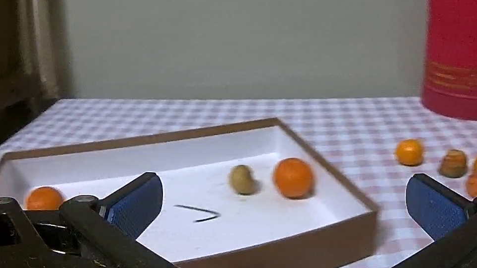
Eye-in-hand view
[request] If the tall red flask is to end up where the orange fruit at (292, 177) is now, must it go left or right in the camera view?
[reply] left
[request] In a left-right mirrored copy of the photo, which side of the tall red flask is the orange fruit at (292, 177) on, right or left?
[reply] right
